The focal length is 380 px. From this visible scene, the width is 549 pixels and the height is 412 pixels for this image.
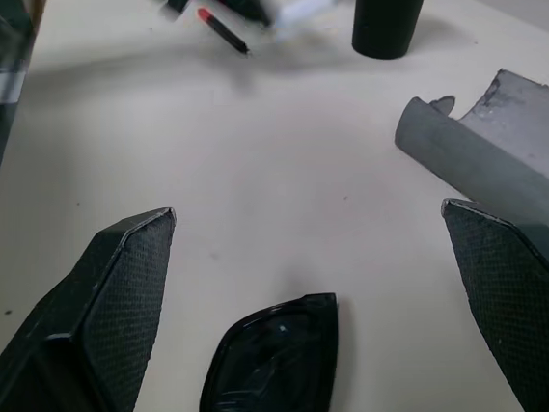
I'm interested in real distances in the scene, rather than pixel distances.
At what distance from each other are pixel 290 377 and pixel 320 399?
14 mm

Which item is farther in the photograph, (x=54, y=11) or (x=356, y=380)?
(x=54, y=11)

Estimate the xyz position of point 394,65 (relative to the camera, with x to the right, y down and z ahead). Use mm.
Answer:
(122, -143, 384)

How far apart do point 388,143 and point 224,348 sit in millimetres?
200

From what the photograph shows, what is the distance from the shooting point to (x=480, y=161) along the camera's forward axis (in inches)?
9.35

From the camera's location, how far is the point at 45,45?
0.40m

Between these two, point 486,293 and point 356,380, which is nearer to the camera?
point 486,293

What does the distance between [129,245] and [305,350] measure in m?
0.10

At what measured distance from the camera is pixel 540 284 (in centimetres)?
6.6

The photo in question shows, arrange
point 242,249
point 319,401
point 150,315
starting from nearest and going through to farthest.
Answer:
point 150,315 < point 319,401 < point 242,249

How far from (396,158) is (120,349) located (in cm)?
24.5

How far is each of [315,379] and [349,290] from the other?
5.4 cm

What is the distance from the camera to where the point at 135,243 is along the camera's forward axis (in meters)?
0.08

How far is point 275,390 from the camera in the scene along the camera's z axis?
145 millimetres

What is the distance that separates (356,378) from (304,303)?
3.7 centimetres

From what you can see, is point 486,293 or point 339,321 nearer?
point 486,293

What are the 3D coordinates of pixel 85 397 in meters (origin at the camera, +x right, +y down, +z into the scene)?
(-0.031, 0.031, 0.062)

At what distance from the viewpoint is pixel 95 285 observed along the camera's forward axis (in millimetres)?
62

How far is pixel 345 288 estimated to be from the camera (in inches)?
7.50

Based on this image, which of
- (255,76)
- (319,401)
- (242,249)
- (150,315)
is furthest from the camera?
(255,76)

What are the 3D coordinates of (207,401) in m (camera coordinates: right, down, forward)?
(-0.025, 0.074, 0.145)

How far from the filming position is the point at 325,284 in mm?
194

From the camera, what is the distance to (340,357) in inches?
6.56
